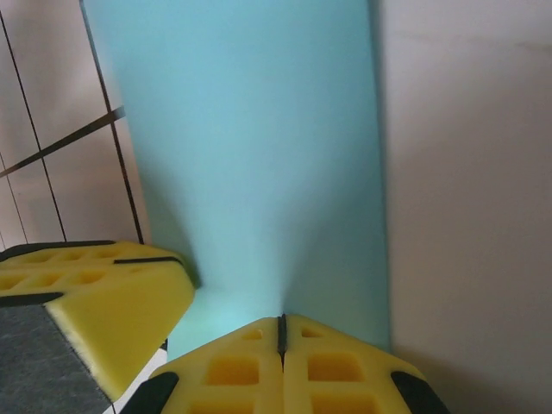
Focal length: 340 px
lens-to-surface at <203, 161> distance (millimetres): 102
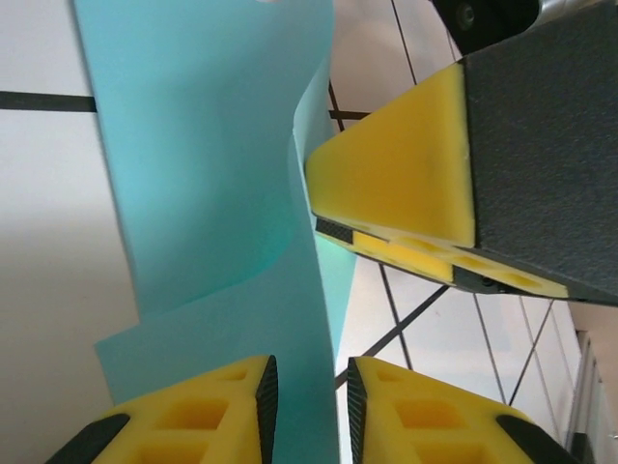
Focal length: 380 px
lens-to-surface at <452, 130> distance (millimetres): 70
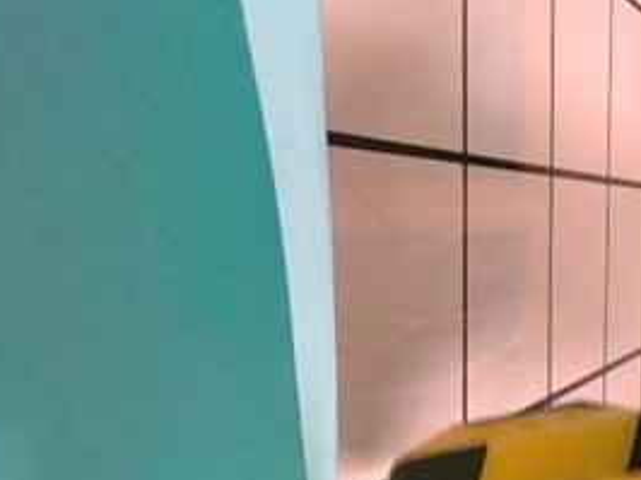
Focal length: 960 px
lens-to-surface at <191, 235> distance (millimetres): 194
